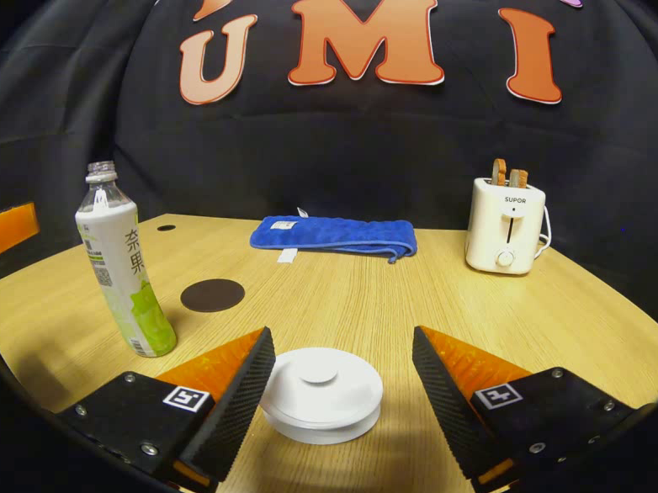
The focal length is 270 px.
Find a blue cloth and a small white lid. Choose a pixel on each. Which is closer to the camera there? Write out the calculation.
Blue cloth: at (316, 232), depth ≈ 55.2 cm
Small white lid: at (324, 386), depth ≈ 12.1 cm
Comparison: 12.1 < 55.2
Answer: small white lid
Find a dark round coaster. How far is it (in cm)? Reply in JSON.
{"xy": [212, 295], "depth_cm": 32.2}
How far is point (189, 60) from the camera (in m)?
0.598
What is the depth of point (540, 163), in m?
0.519
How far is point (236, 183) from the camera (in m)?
0.724
